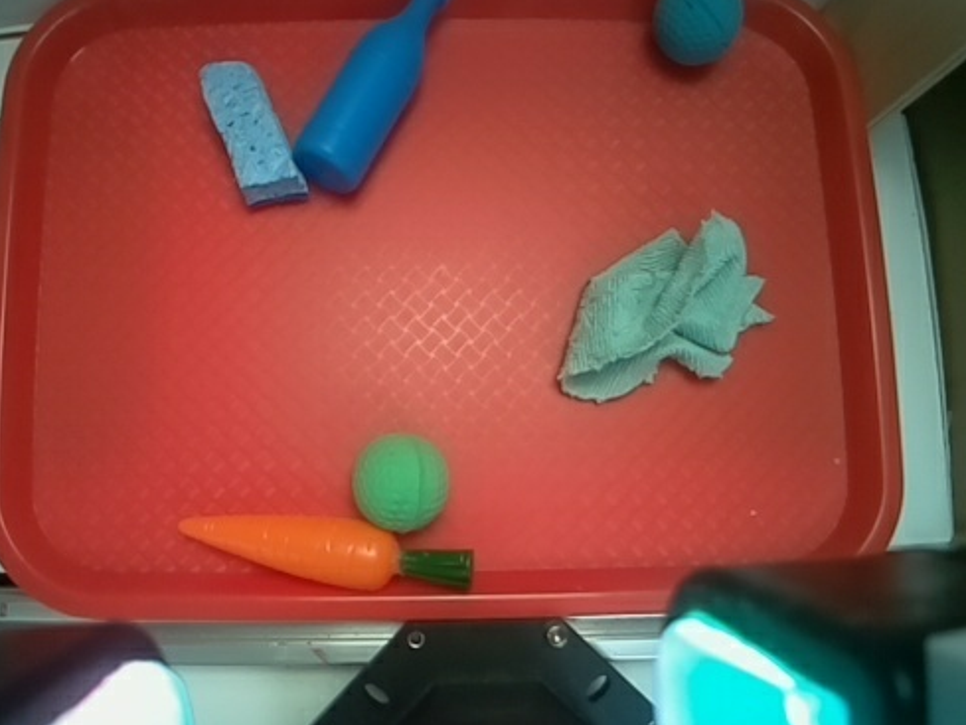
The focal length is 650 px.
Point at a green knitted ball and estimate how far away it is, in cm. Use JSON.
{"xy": [402, 483], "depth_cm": 26.6}
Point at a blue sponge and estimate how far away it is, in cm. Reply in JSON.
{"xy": [249, 129], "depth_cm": 28.9}
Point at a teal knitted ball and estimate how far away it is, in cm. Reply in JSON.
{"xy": [698, 14], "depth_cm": 28.5}
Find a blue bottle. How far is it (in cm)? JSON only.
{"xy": [364, 93], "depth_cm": 28.3}
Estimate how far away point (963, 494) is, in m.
0.29
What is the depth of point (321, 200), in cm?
30.2
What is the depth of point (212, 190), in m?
0.30
